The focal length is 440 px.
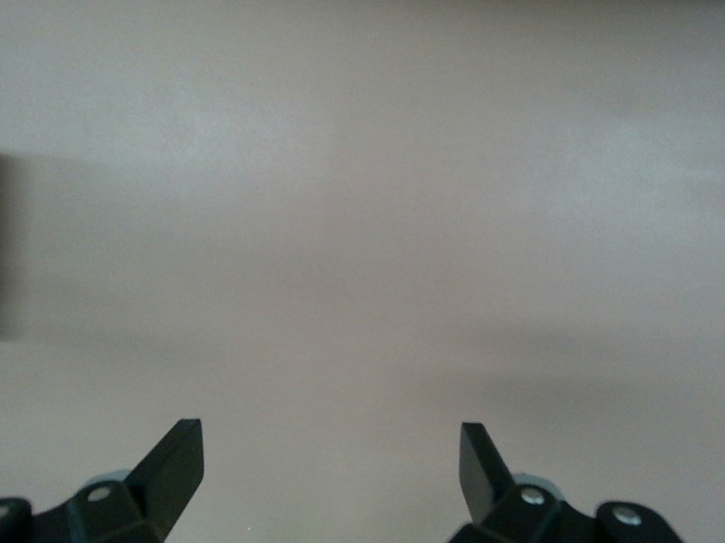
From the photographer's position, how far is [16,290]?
1.912 ft

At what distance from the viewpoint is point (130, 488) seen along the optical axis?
0.367 ft

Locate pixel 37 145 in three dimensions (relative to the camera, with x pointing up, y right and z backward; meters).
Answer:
(0.164, -0.419, -0.556)

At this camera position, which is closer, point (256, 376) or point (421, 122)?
point (421, 122)

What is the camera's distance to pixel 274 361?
58.3 cm

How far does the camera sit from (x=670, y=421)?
57.2 centimetres

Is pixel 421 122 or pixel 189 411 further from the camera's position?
pixel 189 411

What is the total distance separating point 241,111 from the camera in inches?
21.32

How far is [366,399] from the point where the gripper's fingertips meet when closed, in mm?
435

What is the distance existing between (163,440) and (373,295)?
440mm

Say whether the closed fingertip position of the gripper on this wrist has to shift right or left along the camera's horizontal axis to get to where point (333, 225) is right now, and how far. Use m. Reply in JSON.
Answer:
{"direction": "left", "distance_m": 0.029}

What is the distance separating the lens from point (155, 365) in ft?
1.934

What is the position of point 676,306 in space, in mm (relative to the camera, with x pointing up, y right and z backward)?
(-42, 397, -554)

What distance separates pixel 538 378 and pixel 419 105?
38.1 cm

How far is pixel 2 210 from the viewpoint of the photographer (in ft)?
1.866

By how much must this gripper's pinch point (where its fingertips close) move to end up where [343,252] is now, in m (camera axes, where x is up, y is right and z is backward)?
(0.086, -0.017, -0.397)

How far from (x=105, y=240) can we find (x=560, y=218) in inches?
22.99

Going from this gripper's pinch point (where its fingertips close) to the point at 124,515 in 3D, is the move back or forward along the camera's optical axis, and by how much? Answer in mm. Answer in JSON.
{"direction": "back", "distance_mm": 63}

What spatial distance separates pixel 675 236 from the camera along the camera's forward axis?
0.543m

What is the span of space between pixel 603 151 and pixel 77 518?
59.8 centimetres

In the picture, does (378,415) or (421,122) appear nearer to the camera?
(421,122)

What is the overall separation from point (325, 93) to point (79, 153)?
1.064 feet

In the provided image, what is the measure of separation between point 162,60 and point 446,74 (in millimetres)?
350

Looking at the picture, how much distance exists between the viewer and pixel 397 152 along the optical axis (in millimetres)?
542

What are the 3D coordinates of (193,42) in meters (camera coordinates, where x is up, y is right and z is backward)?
(0.283, -0.211, -0.533)
